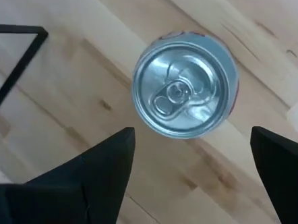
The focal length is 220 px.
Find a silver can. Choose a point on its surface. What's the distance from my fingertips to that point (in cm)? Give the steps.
Where the fingertips would meet: pixel (198, 139), depth ≈ 10.9 cm
Silver can: pixel (185, 90), depth ≈ 12.1 cm
Forward = object depth - fingertip depth = 12.1 - 10.9 = 1.2 cm
Right of the fingertips ≈ -0.6 cm
Down from the fingertips ≈ -2.5 cm
Total distance = √(forward² + right² + down²) = √(1.2² + (-0.6)² + (-2.5)²) = 2.8 cm
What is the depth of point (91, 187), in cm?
6.3
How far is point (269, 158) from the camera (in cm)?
8.9
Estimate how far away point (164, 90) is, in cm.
12.5
